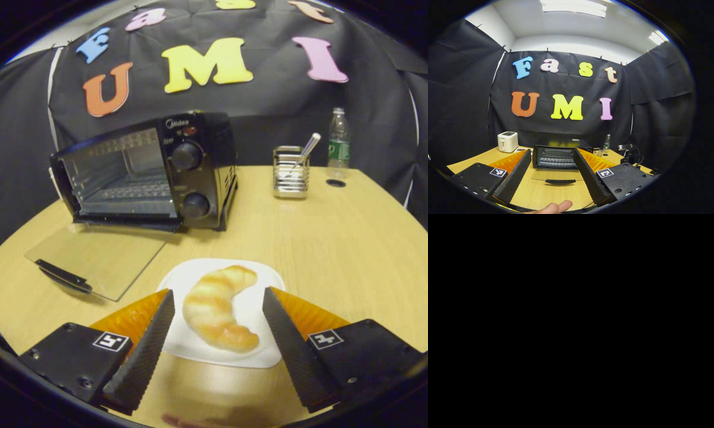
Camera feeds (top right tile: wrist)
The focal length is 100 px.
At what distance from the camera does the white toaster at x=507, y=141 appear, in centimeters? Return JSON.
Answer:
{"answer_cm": 49.9}
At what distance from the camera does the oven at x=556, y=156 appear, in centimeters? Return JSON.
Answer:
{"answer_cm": 54.3}
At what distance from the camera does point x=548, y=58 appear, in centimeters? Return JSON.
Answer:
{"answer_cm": 97.6}
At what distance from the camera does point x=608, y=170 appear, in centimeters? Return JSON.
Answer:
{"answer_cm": 6.7}
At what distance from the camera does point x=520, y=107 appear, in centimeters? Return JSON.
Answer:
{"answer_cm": 83.2}
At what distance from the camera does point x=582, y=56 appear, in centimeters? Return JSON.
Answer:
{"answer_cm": 108.3}
